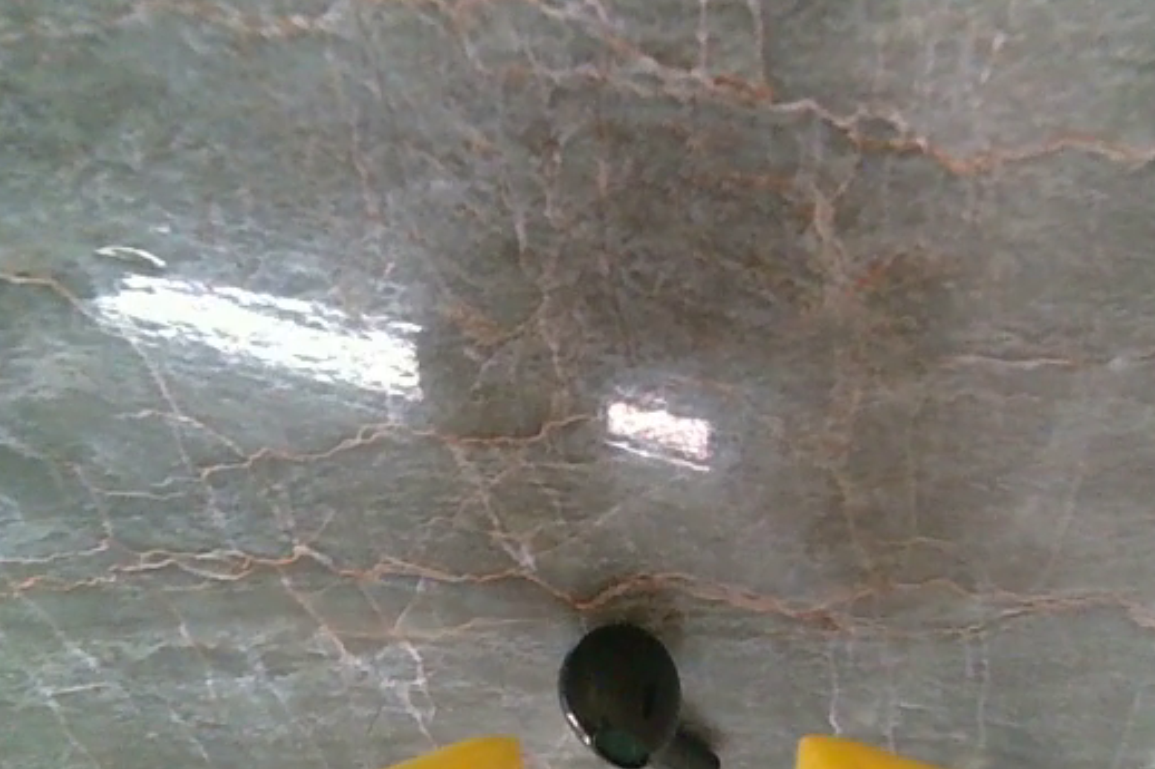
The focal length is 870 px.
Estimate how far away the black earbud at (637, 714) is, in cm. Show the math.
True size ≈ 1.2 cm
Endpoints: (582, 740), (680, 696)
Apparent size = √((680 − 582)² + (740 − 696)²) = 107 px
Depth = focal length × true size / apparent size = 870 × 1.2 / 107 = 9.8 cm
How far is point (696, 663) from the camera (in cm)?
10.9
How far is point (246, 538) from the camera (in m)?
0.10
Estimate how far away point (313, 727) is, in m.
0.12
